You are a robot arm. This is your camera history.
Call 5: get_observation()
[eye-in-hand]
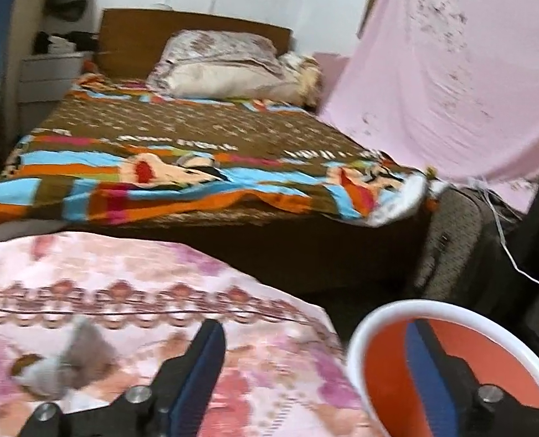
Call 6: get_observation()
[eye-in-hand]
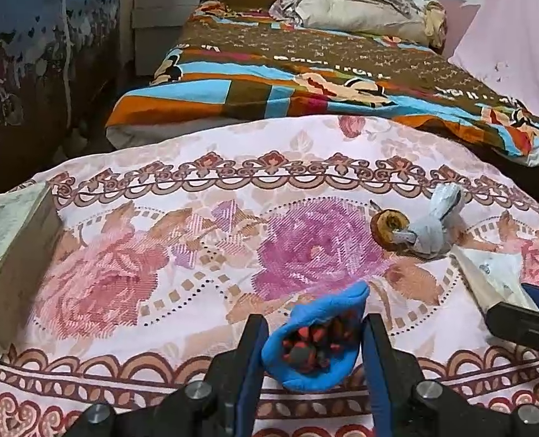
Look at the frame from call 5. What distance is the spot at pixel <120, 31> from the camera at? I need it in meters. 1.927 metres.
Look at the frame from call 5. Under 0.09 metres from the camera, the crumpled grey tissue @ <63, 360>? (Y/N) N.
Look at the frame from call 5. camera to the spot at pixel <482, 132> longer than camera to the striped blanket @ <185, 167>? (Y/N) Y.
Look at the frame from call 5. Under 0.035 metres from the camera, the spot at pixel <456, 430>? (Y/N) N.
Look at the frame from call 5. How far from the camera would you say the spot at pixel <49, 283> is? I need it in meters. 0.225 metres.
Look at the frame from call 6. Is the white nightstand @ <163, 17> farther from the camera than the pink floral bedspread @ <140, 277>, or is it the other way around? The white nightstand.
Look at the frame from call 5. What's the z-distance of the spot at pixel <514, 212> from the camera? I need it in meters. 0.735 metres.
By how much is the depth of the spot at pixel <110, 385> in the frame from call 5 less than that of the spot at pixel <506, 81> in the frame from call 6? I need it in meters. 1.037 metres.
